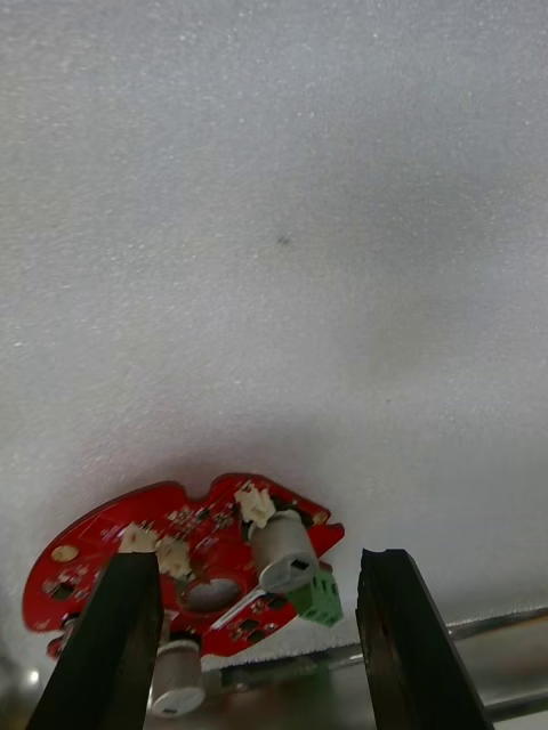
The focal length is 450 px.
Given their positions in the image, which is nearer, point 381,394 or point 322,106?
point 322,106

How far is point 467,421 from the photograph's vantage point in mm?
137

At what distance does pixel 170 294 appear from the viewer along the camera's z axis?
109mm

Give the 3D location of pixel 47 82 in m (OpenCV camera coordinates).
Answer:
(-0.043, -0.055, 0.089)

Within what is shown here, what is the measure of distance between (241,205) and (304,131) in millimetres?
21

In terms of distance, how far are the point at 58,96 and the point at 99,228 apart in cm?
2.7

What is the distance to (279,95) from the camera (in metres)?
0.097

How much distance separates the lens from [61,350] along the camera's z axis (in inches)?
4.31

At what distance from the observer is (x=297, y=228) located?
108 mm

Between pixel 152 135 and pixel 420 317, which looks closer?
pixel 152 135

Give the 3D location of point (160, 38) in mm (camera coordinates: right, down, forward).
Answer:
(-21, -64, 90)

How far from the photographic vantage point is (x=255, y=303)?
11.3 cm

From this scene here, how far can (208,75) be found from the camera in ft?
0.306

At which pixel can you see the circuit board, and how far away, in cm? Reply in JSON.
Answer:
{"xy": [211, 520], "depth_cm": 12.0}

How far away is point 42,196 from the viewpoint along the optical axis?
3.80 inches

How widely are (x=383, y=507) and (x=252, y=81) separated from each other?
12.6cm

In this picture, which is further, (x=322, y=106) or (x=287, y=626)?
(x=287, y=626)
